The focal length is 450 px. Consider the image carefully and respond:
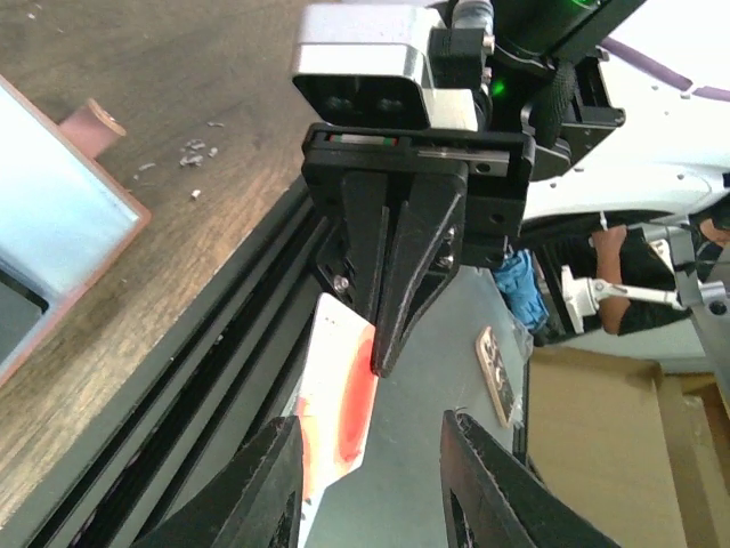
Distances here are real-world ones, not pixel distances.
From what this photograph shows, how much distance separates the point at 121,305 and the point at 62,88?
12.3 cm

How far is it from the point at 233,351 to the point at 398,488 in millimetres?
228

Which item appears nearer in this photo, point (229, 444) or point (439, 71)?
point (439, 71)

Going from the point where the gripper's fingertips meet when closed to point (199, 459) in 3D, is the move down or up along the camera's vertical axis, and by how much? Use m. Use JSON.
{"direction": "down", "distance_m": 0.071}

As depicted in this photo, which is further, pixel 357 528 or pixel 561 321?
pixel 561 321

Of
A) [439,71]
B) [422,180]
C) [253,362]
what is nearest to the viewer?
[439,71]

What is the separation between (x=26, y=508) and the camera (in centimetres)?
19.1

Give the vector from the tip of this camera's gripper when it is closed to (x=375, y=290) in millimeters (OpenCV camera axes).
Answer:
(2, -30, 79)

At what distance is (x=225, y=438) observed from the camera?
278mm

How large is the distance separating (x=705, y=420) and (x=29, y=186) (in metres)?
3.721

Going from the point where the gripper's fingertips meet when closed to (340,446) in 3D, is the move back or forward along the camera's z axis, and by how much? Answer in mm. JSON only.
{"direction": "forward", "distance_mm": 55}

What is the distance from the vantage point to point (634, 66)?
11.42 inches

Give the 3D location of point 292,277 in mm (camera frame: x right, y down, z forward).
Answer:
(-63, 0, 365)

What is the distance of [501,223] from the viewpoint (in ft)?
0.675

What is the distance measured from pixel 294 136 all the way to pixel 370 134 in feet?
0.786

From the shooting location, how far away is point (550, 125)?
251 mm

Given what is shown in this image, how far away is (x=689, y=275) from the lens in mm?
732

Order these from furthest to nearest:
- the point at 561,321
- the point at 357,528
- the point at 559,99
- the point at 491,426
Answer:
the point at 561,321, the point at 491,426, the point at 357,528, the point at 559,99

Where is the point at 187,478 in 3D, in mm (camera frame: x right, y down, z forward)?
(-103, 114, 251)

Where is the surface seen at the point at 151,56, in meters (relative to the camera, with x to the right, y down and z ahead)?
(-0.147, -0.149, 0.298)

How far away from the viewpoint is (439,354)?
1.844ft

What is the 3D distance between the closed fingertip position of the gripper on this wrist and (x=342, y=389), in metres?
0.054

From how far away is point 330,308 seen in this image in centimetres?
14.0

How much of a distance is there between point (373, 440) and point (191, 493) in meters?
0.190

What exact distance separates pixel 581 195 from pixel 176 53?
33.3 cm

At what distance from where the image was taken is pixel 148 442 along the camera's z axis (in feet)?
0.800
